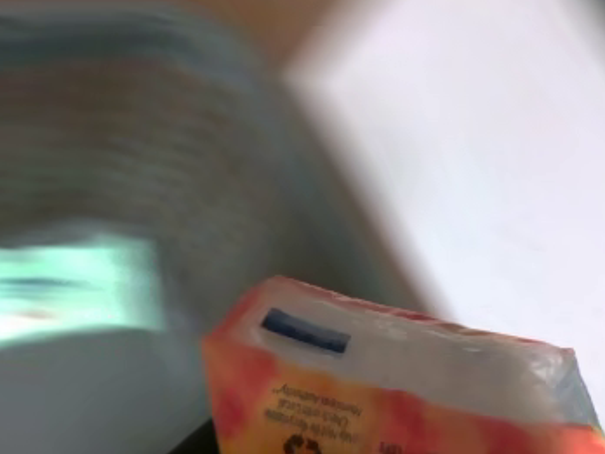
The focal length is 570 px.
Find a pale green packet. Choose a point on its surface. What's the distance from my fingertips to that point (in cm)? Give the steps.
Where the fingertips would meet: pixel (377, 428), depth ~ 9.5 cm
Pale green packet: pixel (40, 291), depth ~ 47.3 cm
Forward = object depth - fingertip depth = 47.3 - 9.5 = 37.8 cm
Right of the fingertips ~ -28.8 cm
Down from the fingertips ~ 1.9 cm
Total distance = sqrt(forward**2 + right**2 + down**2) = sqrt(37.8**2 + (-28.8)**2 + 1.9**2) = 47.6 cm
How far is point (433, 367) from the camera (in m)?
0.070
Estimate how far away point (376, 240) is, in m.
0.752
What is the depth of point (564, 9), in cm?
55.2
